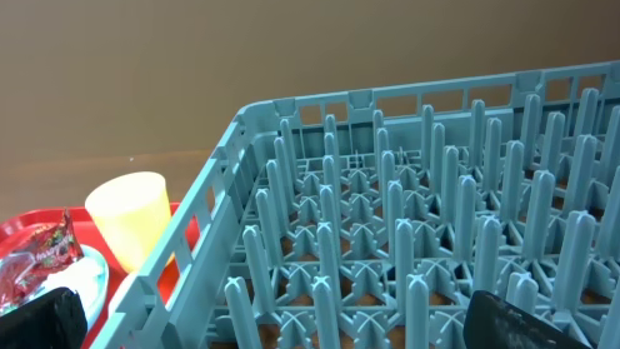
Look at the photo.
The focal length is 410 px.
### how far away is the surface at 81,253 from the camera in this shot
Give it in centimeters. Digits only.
38.9

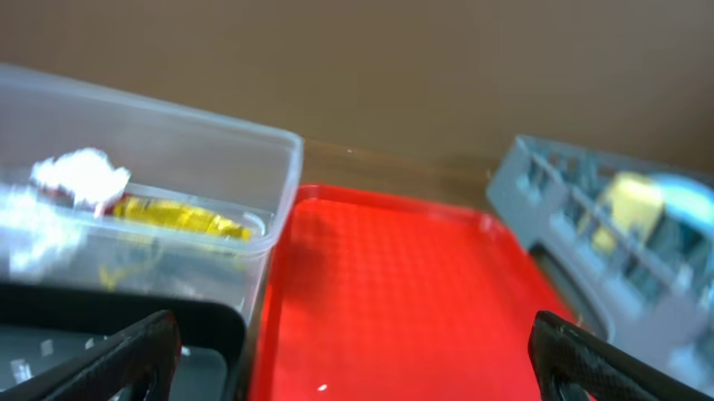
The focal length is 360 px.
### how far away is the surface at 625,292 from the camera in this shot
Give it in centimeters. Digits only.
35.5

